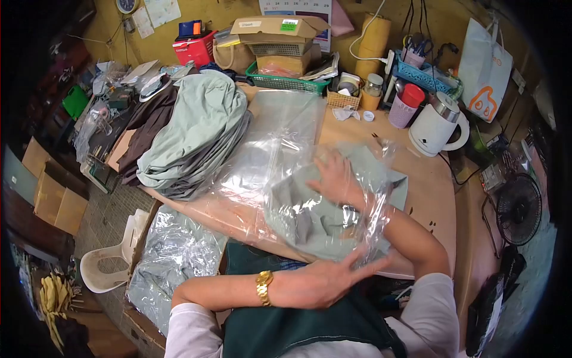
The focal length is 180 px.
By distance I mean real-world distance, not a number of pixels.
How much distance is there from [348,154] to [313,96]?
32.7 centimetres

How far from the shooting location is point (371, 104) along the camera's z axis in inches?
23.32

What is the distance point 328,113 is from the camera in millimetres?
604

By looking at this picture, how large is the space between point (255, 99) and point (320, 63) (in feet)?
1.11

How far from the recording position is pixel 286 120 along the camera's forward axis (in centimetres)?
57.4

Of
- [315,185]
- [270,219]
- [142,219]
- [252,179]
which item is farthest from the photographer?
[142,219]

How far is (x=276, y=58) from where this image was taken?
57.6 centimetres

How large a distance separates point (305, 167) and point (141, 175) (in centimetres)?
48.6

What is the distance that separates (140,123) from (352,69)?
912mm

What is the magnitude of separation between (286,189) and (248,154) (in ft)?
0.62

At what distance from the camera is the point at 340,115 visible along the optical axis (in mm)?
592

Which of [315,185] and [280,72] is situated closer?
[315,185]

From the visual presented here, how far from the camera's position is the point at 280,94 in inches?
25.62

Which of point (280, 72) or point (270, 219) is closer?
point (270, 219)

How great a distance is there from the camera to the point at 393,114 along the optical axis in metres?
0.55

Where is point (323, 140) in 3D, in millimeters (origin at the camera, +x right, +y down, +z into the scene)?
(125, -128, 548)

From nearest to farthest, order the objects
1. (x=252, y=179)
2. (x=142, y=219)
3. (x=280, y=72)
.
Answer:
(x=252, y=179), (x=280, y=72), (x=142, y=219)

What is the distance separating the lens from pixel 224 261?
20.28 inches

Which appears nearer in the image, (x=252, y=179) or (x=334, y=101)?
(x=252, y=179)

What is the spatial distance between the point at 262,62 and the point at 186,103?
34.1 centimetres

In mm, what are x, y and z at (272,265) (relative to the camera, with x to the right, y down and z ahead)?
(-27, 215, 440)

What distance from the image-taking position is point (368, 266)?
22.5cm

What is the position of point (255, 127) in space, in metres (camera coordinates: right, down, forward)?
(-0.092, -0.177, 0.572)
